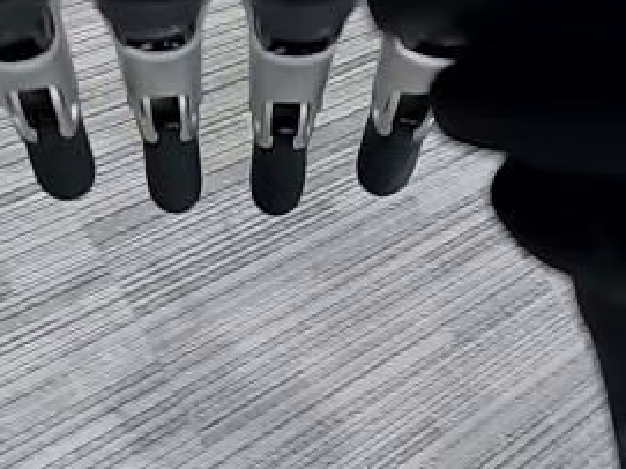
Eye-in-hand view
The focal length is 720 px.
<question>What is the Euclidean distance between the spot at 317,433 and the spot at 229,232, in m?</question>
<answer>Estimated: 0.220 m.</answer>
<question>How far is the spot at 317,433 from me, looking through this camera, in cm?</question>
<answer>Close to 69.5 cm.</answer>
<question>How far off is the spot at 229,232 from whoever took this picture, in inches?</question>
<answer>The depth is 28.9 in.</answer>
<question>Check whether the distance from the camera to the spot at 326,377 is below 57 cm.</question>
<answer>No.</answer>
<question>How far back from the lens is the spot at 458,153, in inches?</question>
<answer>I'd estimate 34.9 in.</answer>
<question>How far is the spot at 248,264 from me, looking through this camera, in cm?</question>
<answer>It's about 72.9 cm away.</answer>
